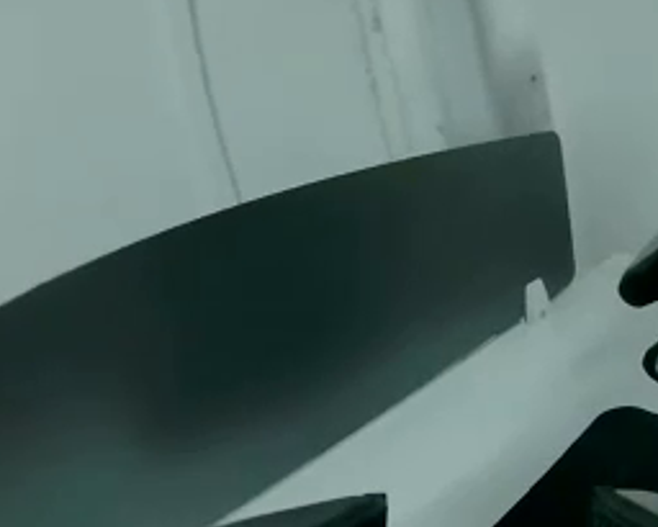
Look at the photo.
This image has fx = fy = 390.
Distance from camera: which is greater, the spot at column 137, row 273 or the spot at column 479, row 515? -> The spot at column 137, row 273
Distance from camera: which is greater, the spot at column 481, row 44 or the white table at column 461, row 415? -> The spot at column 481, row 44
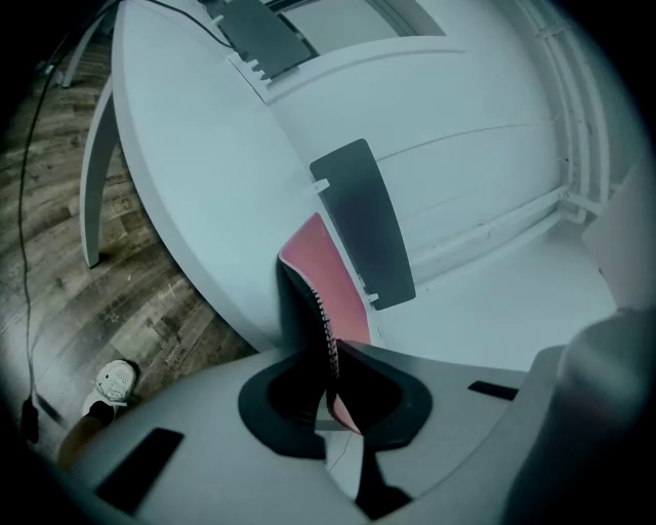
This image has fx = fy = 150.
Distance from camera: which is greater, the spot at column 388, row 138 or the spot at column 428, row 347? -> The spot at column 428, row 347
Distance from camera: which is greater, the spot at column 403, row 314 or the spot at column 378, row 220? -> The spot at column 403, row 314
